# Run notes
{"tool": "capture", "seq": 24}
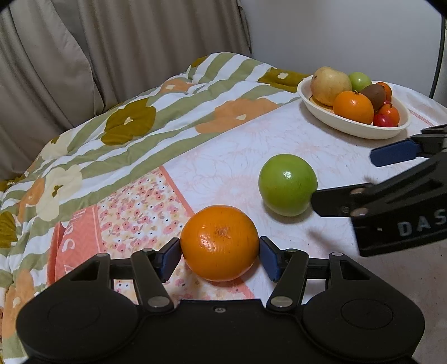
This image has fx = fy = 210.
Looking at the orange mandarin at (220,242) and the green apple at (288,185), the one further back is the green apple.
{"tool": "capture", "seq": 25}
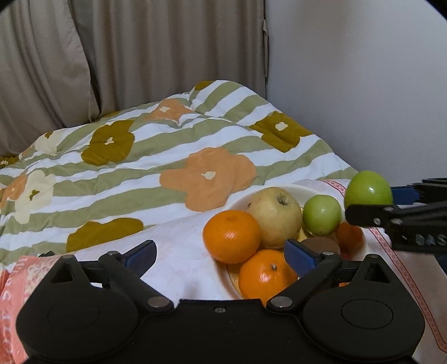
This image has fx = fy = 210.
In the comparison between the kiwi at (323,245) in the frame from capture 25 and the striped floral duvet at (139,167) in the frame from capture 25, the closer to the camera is the kiwi.
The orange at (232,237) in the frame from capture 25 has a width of 0.058 m.
